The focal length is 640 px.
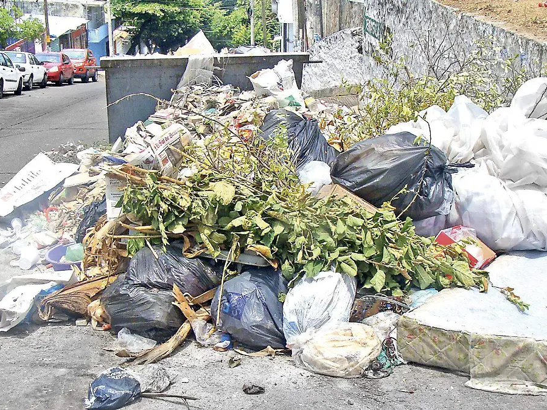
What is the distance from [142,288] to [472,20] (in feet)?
15.3

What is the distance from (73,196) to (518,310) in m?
3.86

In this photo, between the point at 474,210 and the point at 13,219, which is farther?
the point at 13,219

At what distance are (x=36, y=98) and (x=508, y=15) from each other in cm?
1422

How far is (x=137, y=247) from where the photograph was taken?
397 centimetres

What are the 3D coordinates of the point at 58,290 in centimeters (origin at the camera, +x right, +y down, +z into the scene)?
(-139, 55, 409)

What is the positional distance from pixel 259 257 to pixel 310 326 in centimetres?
55

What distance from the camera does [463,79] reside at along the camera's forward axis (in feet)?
17.8

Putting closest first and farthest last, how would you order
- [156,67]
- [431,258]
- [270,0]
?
[431,258] < [156,67] < [270,0]

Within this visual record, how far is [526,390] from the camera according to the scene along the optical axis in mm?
3206

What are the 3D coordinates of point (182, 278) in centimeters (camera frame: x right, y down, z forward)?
(-55, 44, 382)

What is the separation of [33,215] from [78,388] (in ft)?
9.23

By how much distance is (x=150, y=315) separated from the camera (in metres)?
3.64

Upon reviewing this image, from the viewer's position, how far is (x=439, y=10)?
25.0 feet

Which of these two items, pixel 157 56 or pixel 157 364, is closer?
pixel 157 364

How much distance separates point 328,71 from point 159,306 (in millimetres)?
8262

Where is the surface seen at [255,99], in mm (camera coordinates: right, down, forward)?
(-177, -1054, 6357)

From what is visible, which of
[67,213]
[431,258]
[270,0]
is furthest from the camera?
[270,0]

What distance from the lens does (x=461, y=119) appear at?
4.71 meters

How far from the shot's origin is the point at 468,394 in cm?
321

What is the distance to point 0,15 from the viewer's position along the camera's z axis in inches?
1259

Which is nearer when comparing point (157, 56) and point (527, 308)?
point (527, 308)

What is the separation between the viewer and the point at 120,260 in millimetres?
4133
